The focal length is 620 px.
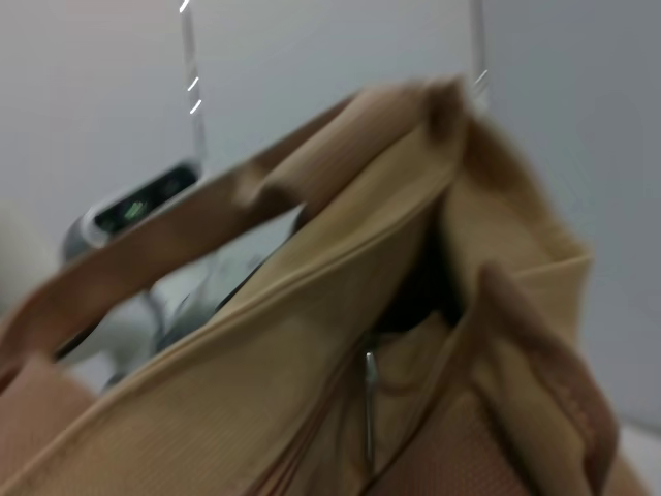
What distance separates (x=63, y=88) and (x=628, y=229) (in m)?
0.657

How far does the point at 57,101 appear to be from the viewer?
747 millimetres

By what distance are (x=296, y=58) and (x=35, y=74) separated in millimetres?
311

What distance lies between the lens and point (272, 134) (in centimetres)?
81.2

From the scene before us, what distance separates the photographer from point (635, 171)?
640 millimetres

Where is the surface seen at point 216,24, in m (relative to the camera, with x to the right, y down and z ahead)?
(-0.150, -0.279, 0.780)

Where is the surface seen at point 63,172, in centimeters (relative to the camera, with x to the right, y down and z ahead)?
(-32.8, -9.3, 75.6)

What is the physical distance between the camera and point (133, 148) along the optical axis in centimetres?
77.2

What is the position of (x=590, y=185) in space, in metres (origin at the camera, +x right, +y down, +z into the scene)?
(0.282, -0.071, 0.704)

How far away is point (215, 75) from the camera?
2.580ft

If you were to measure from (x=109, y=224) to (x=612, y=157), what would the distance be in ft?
1.777

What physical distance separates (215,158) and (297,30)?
0.195 meters

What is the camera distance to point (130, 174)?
2.542ft

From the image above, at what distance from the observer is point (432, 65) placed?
85.3cm

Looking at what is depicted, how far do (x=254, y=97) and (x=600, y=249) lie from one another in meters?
0.455

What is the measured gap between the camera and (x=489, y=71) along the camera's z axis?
0.836 meters

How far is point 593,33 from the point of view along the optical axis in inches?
26.00

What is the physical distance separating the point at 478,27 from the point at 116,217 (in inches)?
26.15
